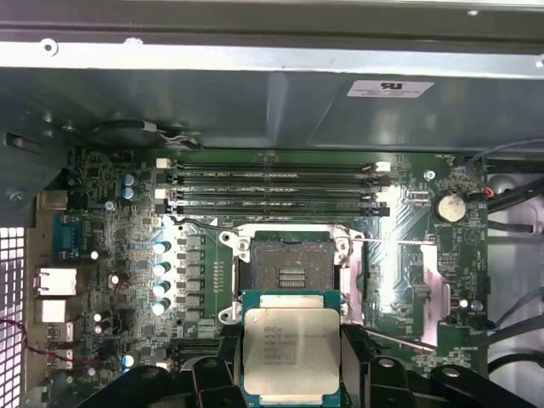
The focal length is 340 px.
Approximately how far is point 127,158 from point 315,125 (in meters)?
0.14

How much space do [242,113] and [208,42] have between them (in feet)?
0.25

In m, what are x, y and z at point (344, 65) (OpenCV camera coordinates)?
(0.020, -0.040, 0.093)

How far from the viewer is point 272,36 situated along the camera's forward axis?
92 mm

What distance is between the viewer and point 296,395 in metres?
0.14

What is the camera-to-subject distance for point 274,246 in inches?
9.35

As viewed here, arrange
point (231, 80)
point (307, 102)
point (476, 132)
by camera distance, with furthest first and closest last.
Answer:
point (476, 132) > point (307, 102) > point (231, 80)

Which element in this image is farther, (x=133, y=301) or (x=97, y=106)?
(x=133, y=301)

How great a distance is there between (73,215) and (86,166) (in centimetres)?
3.6

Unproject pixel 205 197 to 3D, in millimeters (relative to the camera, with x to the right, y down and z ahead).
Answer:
(-47, -7, 239)

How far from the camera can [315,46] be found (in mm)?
92

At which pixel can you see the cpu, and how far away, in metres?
(291, 343), 0.145 metres

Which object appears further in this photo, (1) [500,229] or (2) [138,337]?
(1) [500,229]

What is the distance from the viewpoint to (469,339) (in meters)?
0.24

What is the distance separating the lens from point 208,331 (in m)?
0.24

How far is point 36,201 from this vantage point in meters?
0.21

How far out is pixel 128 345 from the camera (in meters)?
0.24

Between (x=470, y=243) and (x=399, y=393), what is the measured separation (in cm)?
19.1

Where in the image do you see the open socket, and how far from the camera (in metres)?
(291,263), 0.237 metres
